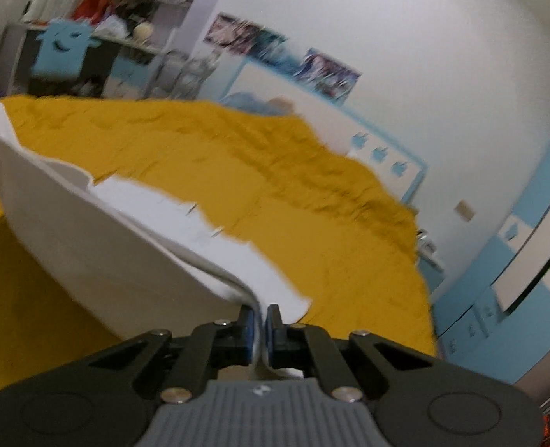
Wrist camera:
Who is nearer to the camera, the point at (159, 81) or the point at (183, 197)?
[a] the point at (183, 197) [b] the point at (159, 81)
[a]
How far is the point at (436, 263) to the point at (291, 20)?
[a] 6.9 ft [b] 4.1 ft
[a]
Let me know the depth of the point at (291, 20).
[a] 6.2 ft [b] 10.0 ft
[a]
